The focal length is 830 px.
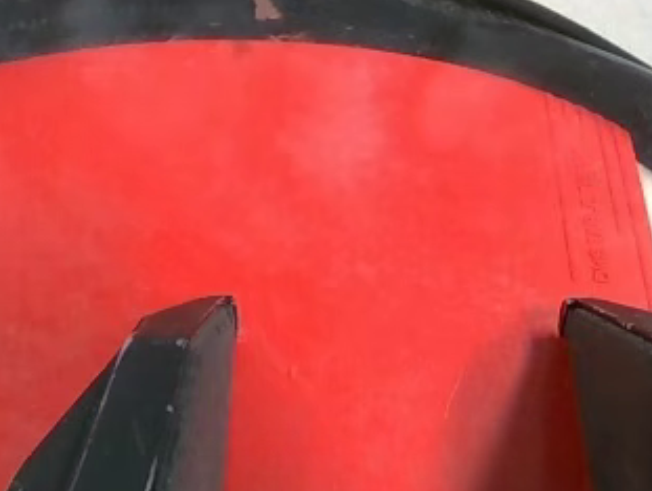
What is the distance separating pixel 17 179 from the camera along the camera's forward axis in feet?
0.415

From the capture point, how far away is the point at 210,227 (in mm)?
122

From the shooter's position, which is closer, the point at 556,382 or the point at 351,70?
the point at 556,382

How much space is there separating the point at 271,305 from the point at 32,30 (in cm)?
7.1

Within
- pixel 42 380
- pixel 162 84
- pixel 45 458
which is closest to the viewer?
pixel 45 458

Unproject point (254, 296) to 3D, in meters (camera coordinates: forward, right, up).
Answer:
(0.115, -0.010, -0.007)

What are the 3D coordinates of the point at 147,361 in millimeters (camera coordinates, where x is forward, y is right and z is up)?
(79, -17, -11)

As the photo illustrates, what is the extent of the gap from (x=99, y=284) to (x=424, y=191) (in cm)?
5.0

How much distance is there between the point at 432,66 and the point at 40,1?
0.231ft

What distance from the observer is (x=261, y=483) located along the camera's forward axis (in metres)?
0.098

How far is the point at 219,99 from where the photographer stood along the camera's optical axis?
0.138m

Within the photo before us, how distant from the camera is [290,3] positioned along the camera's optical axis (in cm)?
15.0

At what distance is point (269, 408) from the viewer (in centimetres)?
10.5

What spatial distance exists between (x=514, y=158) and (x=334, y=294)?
3.9 centimetres

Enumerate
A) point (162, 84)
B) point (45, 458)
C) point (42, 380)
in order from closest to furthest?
1. point (45, 458)
2. point (42, 380)
3. point (162, 84)

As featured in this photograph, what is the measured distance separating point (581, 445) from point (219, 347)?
4.6 cm

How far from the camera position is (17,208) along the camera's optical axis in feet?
0.403

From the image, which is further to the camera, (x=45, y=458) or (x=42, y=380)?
(x=42, y=380)

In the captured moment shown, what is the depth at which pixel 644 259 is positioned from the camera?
0.392ft

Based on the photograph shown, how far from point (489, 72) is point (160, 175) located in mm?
59

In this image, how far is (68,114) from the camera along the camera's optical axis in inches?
5.32

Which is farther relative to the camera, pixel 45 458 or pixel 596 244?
pixel 596 244

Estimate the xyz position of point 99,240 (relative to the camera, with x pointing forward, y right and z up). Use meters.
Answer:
(0.120, -0.033, 0.001)
